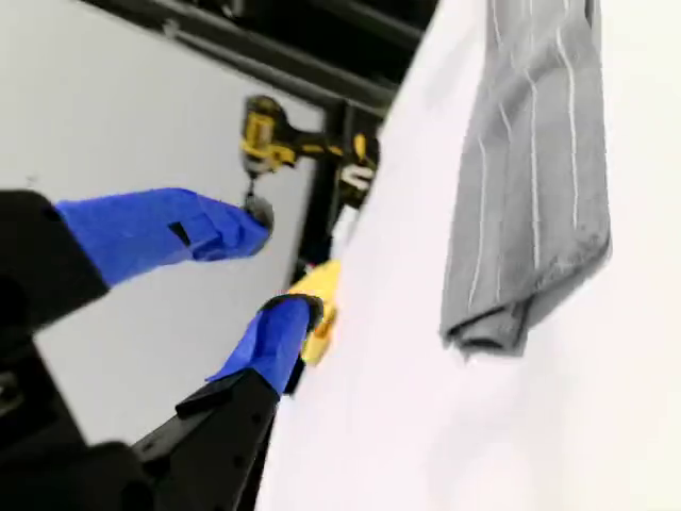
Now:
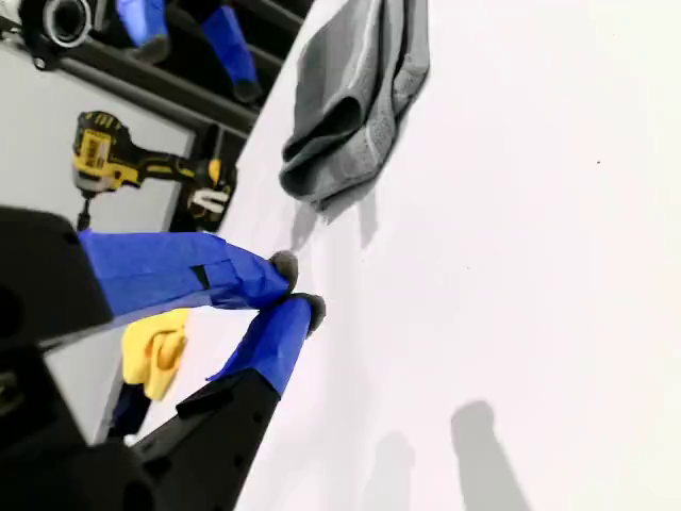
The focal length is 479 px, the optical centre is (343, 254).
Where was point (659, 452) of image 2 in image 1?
out of view
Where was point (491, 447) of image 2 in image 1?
out of view
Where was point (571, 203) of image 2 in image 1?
out of view
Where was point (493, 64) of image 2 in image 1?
out of view
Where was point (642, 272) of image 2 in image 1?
out of view
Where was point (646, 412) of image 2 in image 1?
out of view
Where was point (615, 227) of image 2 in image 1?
out of view
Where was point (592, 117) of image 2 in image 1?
out of view
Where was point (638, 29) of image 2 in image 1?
out of view
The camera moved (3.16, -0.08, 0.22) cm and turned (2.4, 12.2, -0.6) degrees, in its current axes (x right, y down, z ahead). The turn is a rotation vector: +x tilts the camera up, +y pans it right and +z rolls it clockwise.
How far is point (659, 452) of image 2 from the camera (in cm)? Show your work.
Same point in image 1: out of view, so can't triangulate
Depth ≈ 11.4 cm
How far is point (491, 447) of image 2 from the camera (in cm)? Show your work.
Same point in image 1: out of view, so can't triangulate
Depth ≈ 15.7 cm
